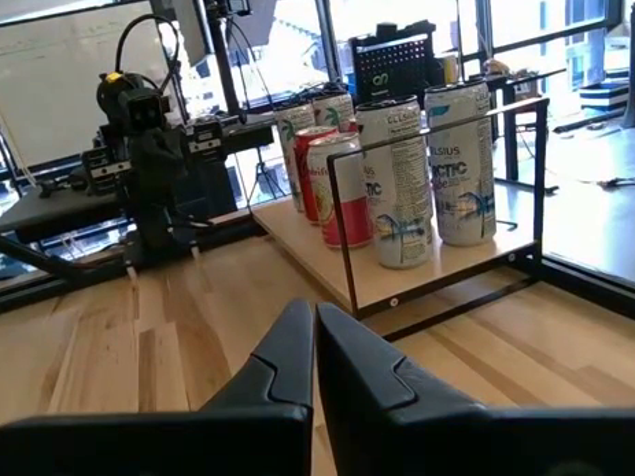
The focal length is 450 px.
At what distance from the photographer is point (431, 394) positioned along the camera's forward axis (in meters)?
0.063

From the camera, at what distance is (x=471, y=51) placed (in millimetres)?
4037

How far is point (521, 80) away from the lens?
9.143ft

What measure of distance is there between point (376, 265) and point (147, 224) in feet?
1.356

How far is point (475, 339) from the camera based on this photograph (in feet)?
1.298

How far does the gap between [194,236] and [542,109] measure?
535mm

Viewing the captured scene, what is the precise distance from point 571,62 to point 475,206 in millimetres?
4610

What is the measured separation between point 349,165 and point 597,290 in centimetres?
25.5

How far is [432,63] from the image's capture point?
244.0 cm

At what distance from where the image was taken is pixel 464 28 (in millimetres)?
3948

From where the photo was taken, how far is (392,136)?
0.395 m

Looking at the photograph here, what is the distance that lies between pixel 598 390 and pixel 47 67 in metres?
2.828

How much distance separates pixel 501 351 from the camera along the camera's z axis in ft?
1.228

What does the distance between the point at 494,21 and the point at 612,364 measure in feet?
14.384

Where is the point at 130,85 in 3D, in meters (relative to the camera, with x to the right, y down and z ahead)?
(-0.247, -0.201, 0.569)

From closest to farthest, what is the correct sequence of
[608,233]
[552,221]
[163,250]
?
[163,250] → [608,233] → [552,221]

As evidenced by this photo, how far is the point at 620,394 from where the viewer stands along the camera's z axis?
31.4 centimetres

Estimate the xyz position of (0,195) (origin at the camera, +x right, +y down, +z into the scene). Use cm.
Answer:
(-242.7, -32.7, 319.8)

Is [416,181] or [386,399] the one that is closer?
[386,399]

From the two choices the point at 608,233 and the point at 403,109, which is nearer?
the point at 403,109

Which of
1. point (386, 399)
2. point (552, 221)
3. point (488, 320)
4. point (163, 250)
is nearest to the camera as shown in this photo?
point (386, 399)

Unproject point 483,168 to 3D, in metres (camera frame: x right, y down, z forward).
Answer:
(0.155, -0.066, 0.434)

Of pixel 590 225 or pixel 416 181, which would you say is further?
pixel 590 225
